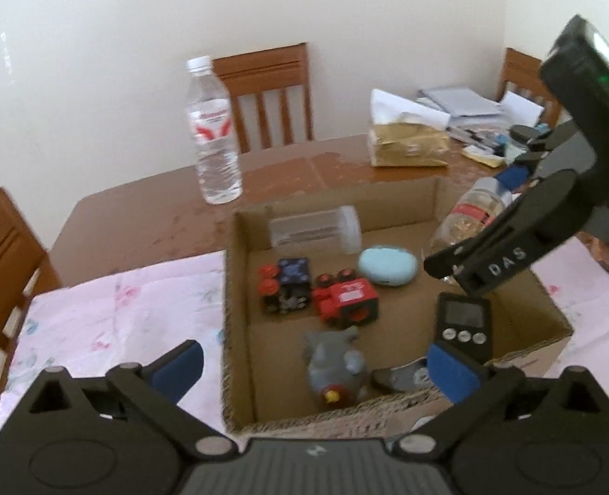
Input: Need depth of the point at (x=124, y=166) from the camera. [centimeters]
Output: Around 120.3 centimeters
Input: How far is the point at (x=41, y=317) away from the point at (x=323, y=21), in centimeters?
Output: Around 121.2 centimeters
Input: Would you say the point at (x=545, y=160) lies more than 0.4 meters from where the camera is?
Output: No
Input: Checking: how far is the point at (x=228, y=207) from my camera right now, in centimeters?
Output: Around 50.7 centimeters
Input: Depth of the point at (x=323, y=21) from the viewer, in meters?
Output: Around 1.054 meters
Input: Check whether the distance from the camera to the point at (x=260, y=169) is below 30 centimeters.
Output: No
